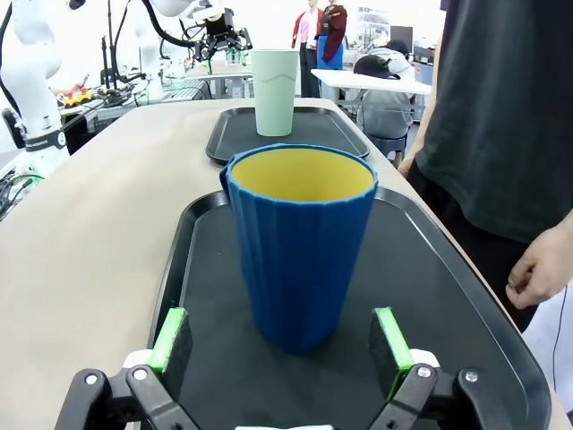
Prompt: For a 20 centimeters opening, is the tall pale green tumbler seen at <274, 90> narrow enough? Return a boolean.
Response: True

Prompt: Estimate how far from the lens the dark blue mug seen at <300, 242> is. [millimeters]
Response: 152 millimeters.

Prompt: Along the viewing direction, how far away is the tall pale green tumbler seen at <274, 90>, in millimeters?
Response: 534 millimeters.

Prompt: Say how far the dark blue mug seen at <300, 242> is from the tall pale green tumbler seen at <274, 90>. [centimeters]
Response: 45.2 centimeters.

